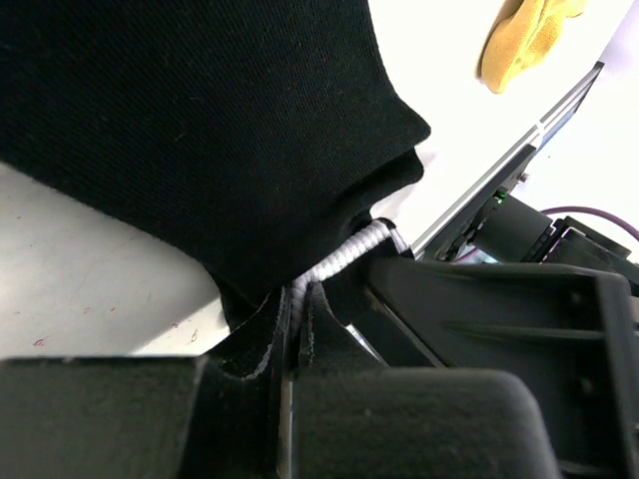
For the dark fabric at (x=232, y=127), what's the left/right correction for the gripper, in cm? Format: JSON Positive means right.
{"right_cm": -1.5}
